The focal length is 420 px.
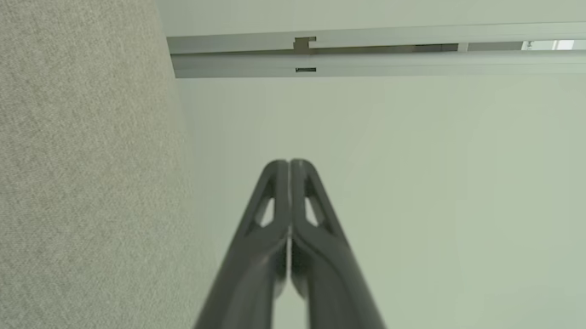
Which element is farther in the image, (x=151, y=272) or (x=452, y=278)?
(x=452, y=278)

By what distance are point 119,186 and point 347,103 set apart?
0.527m

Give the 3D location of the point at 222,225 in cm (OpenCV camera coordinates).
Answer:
(-15.4, 13.5, 92.2)

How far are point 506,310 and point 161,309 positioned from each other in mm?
1023

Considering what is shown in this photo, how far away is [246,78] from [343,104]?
0.590ft

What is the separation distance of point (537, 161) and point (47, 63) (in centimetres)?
85.9

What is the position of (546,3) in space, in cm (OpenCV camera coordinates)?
(39.5, -25.1, 63.8)

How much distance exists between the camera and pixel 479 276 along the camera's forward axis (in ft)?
3.329

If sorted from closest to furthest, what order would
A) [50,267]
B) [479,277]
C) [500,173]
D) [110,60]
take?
[50,267]
[110,60]
[500,173]
[479,277]

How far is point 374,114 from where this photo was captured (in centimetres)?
75.8

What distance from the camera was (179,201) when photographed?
0.401m

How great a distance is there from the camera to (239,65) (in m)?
0.709

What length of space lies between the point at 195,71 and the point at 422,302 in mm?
801

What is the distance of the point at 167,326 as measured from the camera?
14.27 inches

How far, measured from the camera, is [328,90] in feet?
2.397

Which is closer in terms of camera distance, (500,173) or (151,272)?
(151,272)

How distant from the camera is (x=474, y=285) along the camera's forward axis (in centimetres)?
103.3

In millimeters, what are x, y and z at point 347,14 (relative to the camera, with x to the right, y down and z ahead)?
(87, -240, 649)

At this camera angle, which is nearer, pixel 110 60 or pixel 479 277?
pixel 110 60

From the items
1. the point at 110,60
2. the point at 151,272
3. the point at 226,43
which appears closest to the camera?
the point at 110,60

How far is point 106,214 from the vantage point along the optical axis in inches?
10.39

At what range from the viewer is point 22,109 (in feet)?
0.624

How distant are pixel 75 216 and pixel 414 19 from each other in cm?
59.0
